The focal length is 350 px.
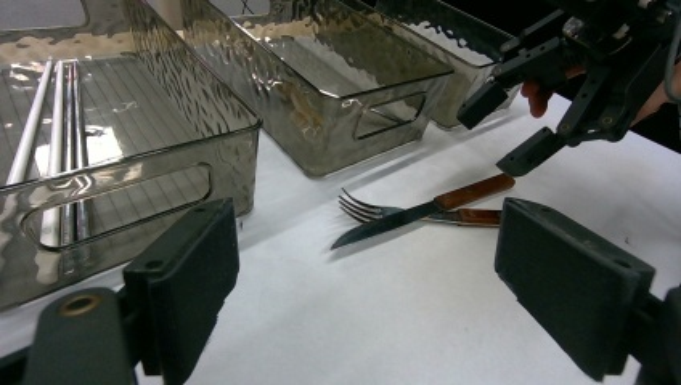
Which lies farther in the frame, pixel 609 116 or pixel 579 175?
pixel 579 175

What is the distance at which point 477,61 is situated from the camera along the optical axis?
0.485m

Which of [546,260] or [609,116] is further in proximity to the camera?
[609,116]

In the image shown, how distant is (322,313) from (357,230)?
0.215 ft

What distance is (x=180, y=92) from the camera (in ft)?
0.965

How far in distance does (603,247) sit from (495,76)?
249 millimetres

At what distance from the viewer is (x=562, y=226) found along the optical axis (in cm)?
7.4

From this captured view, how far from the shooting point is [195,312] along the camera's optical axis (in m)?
0.074

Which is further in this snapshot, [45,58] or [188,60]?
[45,58]

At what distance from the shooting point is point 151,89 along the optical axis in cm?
33.0

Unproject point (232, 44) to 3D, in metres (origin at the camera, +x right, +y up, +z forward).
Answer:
(-0.097, 0.133, 0.310)

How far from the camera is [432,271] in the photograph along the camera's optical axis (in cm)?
24.6

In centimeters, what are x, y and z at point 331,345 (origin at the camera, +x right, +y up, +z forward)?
(-0.5, -8.5, 19.4)

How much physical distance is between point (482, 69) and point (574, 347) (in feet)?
1.079

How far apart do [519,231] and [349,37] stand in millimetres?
378

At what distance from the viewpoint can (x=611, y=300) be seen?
6.1 cm

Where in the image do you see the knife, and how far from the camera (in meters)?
(386, 222), 0.261 meters

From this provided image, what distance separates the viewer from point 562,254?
0.071 meters
